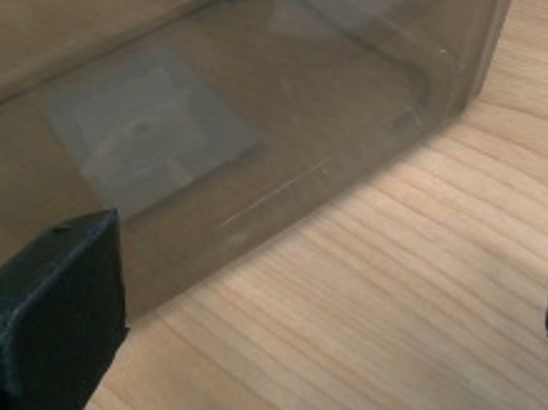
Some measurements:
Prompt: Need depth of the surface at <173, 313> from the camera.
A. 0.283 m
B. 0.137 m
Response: B. 0.137 m

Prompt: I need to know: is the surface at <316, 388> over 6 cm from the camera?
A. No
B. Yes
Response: B. Yes

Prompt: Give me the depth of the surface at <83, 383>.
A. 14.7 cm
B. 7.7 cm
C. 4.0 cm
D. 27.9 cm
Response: B. 7.7 cm

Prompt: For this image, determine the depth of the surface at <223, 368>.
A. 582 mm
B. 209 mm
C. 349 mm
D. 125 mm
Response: D. 125 mm

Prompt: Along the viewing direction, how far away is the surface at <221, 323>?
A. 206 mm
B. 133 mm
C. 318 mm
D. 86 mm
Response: B. 133 mm

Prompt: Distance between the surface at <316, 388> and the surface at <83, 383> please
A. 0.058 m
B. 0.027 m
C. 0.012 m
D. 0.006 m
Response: A. 0.058 m

